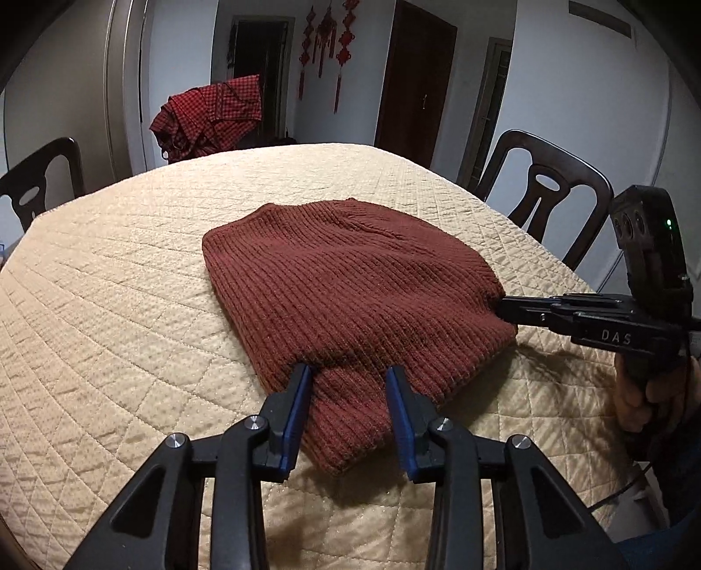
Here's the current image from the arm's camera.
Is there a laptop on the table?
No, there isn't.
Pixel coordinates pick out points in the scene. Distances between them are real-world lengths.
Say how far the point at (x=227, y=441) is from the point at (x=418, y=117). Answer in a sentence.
Taking depth into account, the point at (x=227, y=441) and the point at (x=418, y=117) are 303.5cm apart.
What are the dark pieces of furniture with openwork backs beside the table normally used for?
Sitting on
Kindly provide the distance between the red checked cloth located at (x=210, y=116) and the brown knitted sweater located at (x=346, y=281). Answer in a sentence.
Measured in 3D, the distance from the red checked cloth located at (x=210, y=116) to the brown knitted sweater located at (x=346, y=281) is 105.4cm.
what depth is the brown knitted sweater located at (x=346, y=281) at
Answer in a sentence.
The brown knitted sweater located at (x=346, y=281) appears at a camera distance of 15.8cm.
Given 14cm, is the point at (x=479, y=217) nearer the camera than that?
no
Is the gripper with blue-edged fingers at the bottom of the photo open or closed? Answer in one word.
Open
